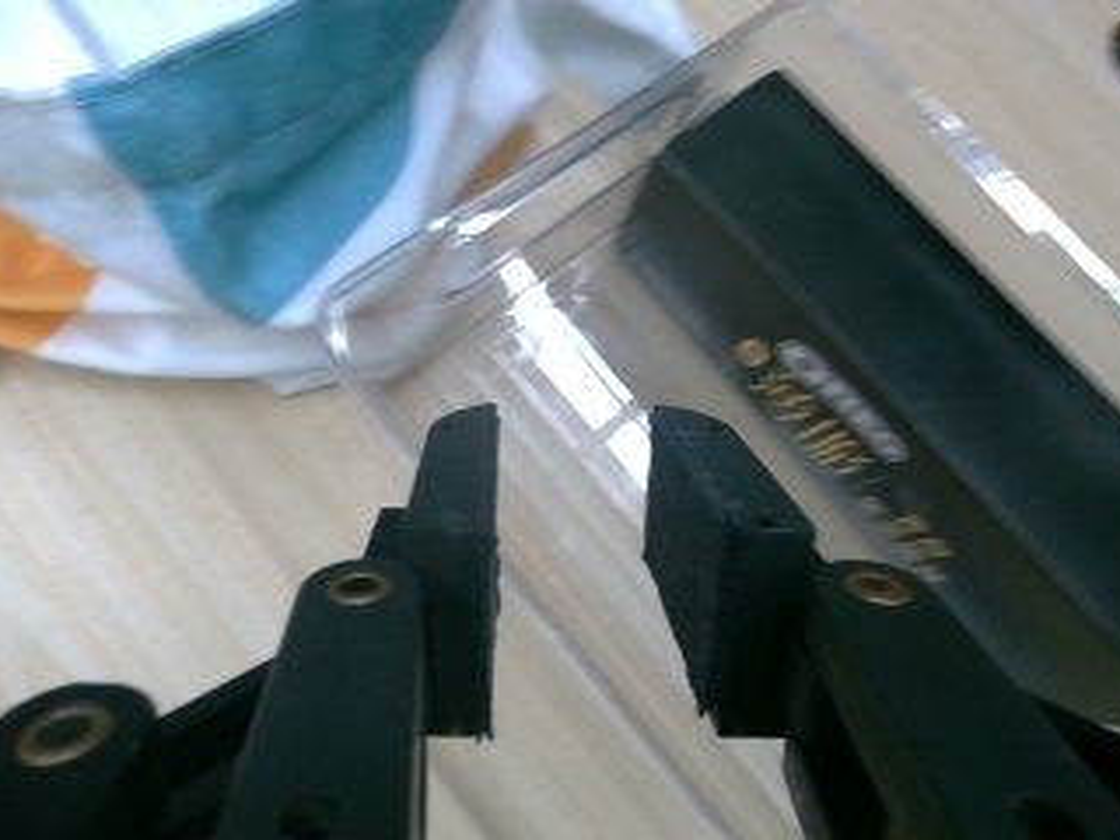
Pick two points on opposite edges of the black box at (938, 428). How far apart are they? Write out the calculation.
Actual size ≈ 6.5 cm
Opposite edges: (857, 510), (1033, 334)
Size in the image = √((1033 - 857)² + (510 - 334)²) = 249 px
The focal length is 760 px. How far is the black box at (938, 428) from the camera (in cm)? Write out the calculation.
Depth = focal length · actual size / size in the image = 760 · 6.5 / 249 = 19.8 cm
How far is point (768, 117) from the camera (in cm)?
20.1
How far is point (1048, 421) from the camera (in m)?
0.186
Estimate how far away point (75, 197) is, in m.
0.155
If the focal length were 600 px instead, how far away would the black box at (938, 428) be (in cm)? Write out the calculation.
Depth = focal length · actual size / size in the image = 600 · 6.5 / 249 = 15.7 cm
